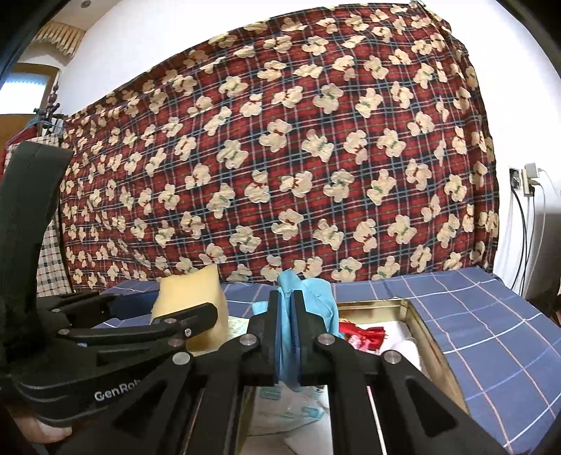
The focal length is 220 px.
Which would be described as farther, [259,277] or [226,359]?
[259,277]

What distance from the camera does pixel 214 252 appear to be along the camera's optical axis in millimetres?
537

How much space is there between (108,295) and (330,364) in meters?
0.159

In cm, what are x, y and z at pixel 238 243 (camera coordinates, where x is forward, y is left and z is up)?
(52.3, 11.1, -0.6)

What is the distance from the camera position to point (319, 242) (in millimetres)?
508

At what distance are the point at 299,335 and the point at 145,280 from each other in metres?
0.736

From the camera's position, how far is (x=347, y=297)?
1.446 ft

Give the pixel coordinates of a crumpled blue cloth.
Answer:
[309,298]

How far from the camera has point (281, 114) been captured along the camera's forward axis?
0.426m

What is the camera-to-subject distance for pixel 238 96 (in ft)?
1.481

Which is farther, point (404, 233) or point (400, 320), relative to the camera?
point (404, 233)

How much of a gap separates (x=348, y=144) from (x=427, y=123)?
22.9 cm

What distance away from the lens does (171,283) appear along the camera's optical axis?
16.0 cm

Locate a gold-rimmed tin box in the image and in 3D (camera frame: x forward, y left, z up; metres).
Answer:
(417, 315), at (0.245, -0.186, -0.103)

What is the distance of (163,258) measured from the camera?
22.35 inches

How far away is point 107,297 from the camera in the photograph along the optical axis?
117 millimetres

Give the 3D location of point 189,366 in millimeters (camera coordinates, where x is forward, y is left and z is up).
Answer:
(60, 32, -43)

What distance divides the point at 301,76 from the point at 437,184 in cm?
42.3

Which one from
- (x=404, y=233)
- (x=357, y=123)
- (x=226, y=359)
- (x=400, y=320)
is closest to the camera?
(x=226, y=359)
